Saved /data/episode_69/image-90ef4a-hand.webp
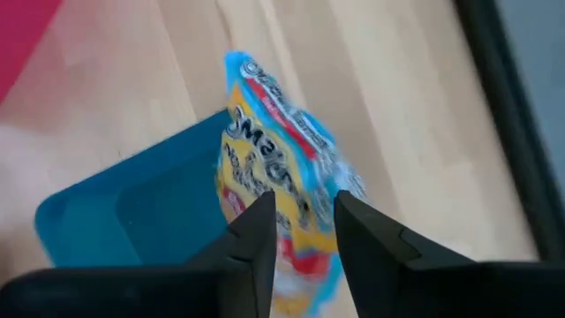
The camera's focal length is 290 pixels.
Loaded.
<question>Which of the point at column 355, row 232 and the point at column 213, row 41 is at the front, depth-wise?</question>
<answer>The point at column 355, row 232</answer>
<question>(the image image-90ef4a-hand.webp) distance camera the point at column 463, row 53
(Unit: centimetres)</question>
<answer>24.5 cm</answer>
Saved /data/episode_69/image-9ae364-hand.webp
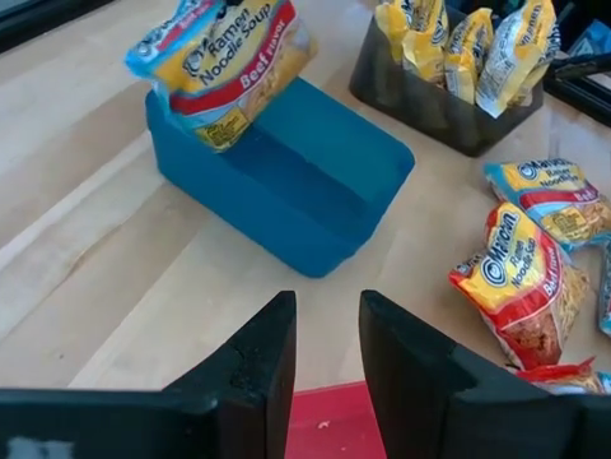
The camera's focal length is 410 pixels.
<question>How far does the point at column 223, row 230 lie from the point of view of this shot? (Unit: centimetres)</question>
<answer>32.0 cm</answer>
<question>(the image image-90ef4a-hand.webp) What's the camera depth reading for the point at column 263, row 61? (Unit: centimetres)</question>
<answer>24.7 cm</answer>
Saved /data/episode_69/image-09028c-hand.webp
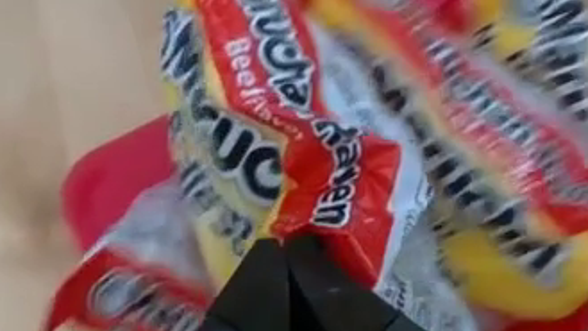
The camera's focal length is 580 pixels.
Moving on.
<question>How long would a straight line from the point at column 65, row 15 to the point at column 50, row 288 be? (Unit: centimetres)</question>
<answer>12.8 cm</answer>
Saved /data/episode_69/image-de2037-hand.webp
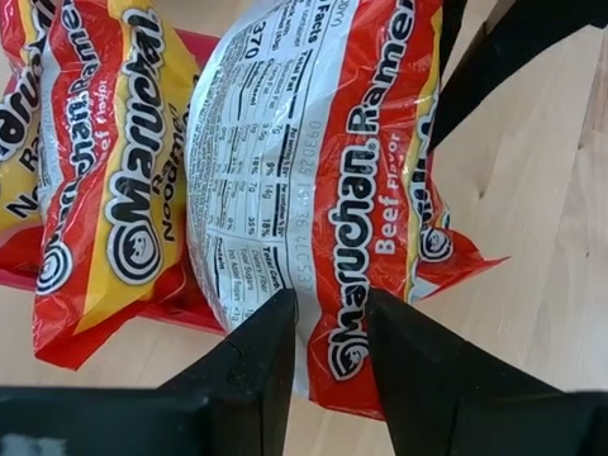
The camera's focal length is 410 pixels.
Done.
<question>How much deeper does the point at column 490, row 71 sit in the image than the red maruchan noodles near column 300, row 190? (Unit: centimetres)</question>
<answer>2.2 cm</answer>
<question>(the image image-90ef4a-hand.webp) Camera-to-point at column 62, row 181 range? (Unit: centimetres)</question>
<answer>25.2 cm</answer>
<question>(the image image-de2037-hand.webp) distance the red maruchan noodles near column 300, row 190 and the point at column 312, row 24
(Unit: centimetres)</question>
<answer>4.8 cm</answer>
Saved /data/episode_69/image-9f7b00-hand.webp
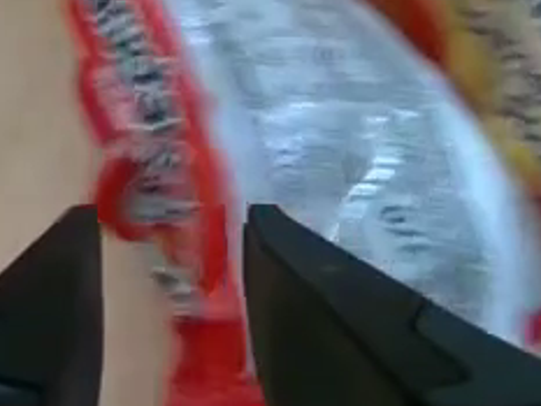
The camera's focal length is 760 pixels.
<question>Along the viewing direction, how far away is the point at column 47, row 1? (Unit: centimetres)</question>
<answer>28.7 cm</answer>
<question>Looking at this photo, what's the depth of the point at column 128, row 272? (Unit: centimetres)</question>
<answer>26.7 cm</answer>
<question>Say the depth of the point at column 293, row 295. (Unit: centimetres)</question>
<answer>8.9 cm</answer>
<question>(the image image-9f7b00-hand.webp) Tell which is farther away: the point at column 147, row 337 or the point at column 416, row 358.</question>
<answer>The point at column 147, row 337</answer>
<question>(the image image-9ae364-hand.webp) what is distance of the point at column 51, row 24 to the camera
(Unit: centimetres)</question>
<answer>38.5 cm</answer>
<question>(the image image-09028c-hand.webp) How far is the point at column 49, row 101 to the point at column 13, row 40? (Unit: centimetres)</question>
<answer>3.8 cm</answer>
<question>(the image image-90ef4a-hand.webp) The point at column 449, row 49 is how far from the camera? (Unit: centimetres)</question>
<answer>24.5 cm</answer>
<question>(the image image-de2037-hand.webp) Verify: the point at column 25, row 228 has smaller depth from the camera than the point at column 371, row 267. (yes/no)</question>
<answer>No</answer>
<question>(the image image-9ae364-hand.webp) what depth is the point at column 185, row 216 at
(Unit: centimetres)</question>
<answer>31.6 cm</answer>
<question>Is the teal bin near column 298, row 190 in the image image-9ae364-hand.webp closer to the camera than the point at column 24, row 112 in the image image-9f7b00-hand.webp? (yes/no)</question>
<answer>No</answer>
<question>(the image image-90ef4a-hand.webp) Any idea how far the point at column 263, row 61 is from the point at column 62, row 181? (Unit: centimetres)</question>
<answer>20.7 cm</answer>
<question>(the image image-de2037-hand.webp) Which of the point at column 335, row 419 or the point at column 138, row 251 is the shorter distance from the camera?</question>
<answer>The point at column 138, row 251</answer>
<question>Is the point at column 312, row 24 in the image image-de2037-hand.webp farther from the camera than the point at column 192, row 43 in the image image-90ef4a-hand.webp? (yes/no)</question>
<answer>No</answer>
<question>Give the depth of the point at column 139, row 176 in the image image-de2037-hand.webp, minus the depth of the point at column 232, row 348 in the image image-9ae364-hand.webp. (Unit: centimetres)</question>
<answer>5.3 cm</answer>
